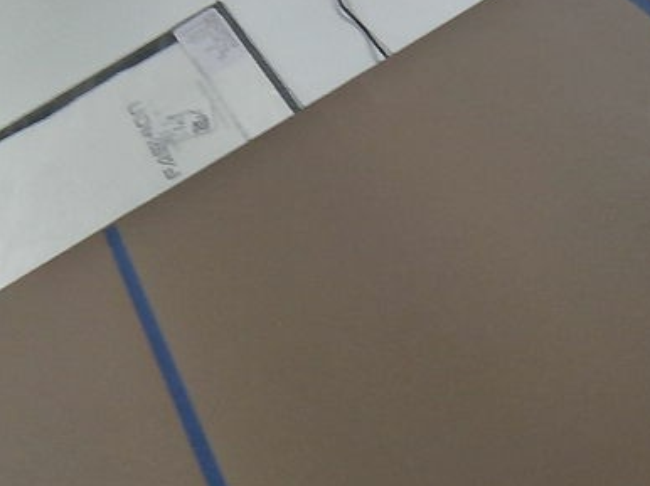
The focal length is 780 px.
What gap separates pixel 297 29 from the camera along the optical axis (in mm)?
780

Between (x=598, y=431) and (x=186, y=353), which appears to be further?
(x=186, y=353)

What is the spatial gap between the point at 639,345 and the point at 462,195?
0.146 m

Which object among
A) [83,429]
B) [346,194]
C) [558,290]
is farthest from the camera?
[346,194]

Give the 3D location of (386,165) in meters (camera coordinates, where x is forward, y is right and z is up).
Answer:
(0.533, 0.042, 0.053)

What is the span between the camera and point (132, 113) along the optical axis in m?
0.778

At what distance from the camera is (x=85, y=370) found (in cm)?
51.8

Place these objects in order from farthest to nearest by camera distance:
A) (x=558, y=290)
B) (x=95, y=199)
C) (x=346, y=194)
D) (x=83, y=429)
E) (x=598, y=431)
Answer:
(x=95, y=199)
(x=346, y=194)
(x=83, y=429)
(x=558, y=290)
(x=598, y=431)

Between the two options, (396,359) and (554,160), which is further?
(554,160)

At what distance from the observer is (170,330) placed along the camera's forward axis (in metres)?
0.516

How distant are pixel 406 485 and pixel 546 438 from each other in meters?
0.080

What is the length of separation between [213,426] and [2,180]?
0.427m

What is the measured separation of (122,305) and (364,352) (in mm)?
176

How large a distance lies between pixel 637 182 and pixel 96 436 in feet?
1.208

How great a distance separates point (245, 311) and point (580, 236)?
0.215 meters

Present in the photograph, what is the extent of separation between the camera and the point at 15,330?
552 millimetres

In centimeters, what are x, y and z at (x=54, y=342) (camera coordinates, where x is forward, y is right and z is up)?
(53.7, -18.1, -6.7)

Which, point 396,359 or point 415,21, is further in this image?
point 415,21

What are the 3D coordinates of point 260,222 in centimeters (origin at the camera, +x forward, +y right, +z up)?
(54.0, -4.4, 1.4)

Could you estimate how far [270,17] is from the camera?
0.799m

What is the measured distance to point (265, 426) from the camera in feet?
1.515

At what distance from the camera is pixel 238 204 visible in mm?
553

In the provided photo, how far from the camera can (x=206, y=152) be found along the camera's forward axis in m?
0.724
